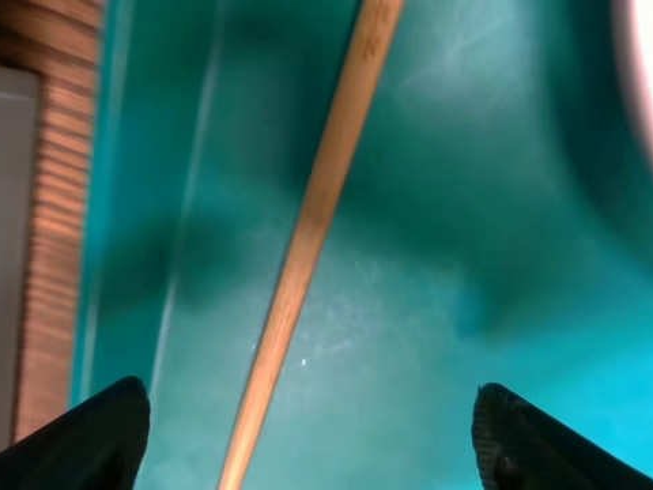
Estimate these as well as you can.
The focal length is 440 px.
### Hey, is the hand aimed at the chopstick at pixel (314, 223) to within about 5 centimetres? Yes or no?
Yes.

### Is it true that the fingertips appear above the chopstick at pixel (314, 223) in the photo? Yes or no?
No.

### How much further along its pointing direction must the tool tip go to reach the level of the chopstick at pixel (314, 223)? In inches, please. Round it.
1 inch.

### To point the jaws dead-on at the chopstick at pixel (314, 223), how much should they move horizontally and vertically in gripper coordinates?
Shift 0.1 centimetres right and 3.2 centimetres up.

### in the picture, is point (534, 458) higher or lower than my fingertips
Point (534, 458) is lower in the picture.

